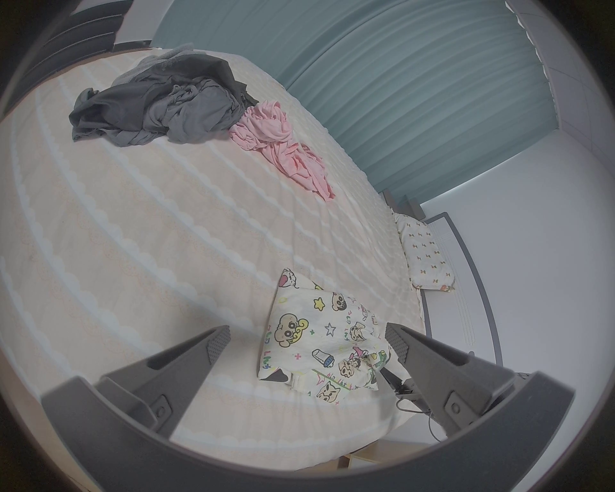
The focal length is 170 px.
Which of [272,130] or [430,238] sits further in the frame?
[430,238]

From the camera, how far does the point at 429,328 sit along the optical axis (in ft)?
2.908

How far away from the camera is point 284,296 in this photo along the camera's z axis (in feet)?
0.782

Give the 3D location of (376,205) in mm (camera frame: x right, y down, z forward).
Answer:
(446, -259, 1003)

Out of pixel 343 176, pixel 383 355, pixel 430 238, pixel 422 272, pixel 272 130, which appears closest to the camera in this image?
pixel 383 355

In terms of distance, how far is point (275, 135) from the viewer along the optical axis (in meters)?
0.334

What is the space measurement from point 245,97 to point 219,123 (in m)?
0.246

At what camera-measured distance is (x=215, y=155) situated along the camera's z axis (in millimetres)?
273

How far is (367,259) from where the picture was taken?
541 millimetres

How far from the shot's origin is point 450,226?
45.78 inches

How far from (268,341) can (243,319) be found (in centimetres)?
4.5

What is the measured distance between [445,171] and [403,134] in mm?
619

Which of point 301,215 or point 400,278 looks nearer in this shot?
point 301,215

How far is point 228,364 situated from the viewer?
16.2cm

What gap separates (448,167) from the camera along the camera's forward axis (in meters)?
1.210

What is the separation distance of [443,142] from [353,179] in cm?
108.3

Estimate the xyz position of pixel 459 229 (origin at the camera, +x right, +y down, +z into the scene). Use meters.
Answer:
(1.302, -0.139, 1.101)

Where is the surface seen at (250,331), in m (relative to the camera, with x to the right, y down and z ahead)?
(-0.075, 0.116, 0.202)

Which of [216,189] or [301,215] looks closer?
[216,189]

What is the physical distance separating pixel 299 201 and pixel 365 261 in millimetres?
295

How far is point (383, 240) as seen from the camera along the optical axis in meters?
0.800

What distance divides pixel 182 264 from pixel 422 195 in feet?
6.668

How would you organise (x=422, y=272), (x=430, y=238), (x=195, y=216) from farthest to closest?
(x=430, y=238) → (x=422, y=272) → (x=195, y=216)
